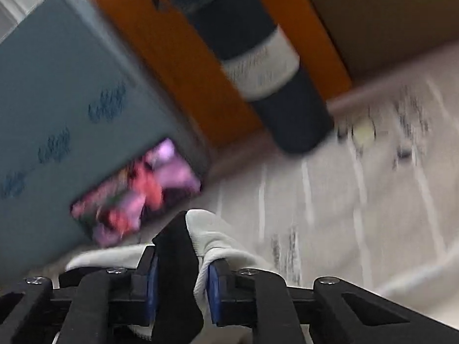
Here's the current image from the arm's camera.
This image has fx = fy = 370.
Assuming grippers parked at each side edge of the image and the closer one picks things up, will the left gripper pick up the grey-blue box @ (20, 145)?
yes
Which way would you flick the lit screen, right or left from the camera's view, to shrink its gap to the dark blue bottle @ (241, 47)?
right
Is it true that the lit screen is anywhere but the right half of the image?
yes
In a depth map where nearer surfaces are rendered brighter, which of the lit screen or the dark blue bottle @ (241, 47) would appear brighter?
the dark blue bottle
Reading the picture as a north-up map, is the dark blue bottle @ (241, 47) further south than the lit screen?
no
If this photo were rotated 180 degrees, which would then sit nearer the bottom edge, the lit screen or the dark blue bottle @ (241, 47)?
the dark blue bottle
